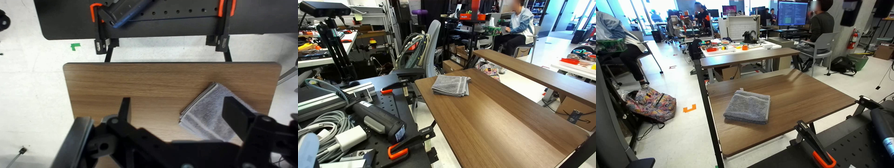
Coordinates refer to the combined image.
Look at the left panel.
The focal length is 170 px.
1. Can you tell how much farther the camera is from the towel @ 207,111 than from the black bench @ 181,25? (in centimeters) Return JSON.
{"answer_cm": 12.0}
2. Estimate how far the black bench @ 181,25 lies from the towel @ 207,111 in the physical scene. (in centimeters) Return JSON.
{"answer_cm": 27.8}
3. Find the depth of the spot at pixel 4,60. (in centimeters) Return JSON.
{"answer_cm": 163.9}
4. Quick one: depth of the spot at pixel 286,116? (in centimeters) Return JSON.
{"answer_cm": 137.2}
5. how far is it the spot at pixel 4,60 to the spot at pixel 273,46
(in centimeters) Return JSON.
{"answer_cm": 229.2}
